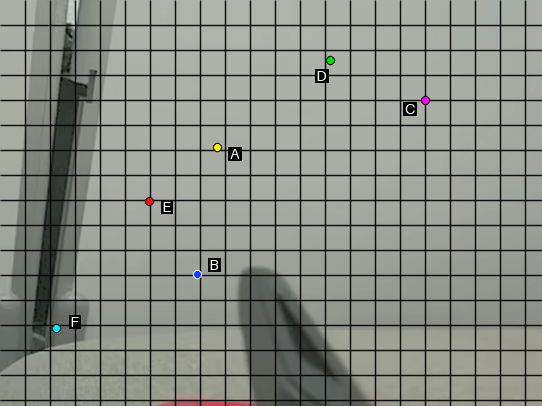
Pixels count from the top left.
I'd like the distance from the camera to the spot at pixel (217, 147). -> Maybe 0.755 m.
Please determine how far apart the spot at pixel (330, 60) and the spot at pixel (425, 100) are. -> Roughly 0.152 m.
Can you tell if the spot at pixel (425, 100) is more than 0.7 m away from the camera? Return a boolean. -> true
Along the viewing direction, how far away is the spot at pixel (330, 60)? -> Somewhere near 0.782 m.
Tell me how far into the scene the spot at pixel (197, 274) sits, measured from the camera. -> It's about 0.810 m away.
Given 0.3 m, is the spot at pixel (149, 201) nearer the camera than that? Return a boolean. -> false
